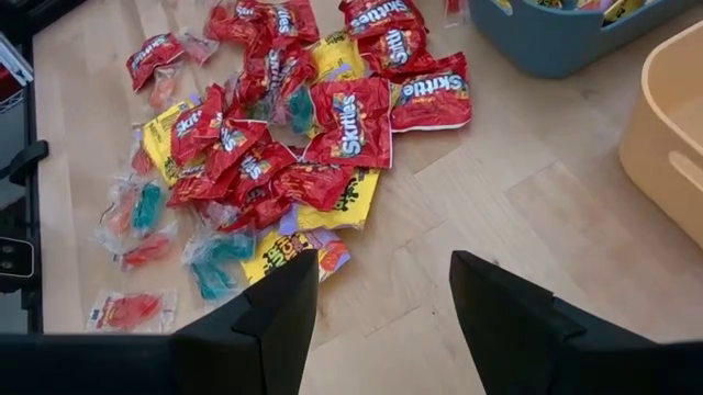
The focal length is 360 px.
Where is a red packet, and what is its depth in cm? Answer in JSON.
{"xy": [353, 102], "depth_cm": 30.2}
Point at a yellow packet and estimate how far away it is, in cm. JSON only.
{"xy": [279, 247], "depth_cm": 28.3}
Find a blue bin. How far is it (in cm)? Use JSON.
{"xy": [553, 40], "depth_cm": 23.8}
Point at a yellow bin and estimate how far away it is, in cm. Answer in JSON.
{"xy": [662, 140], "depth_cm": 18.2}
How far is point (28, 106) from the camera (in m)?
0.491
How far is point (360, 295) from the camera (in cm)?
26.3
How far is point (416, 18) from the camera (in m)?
0.335
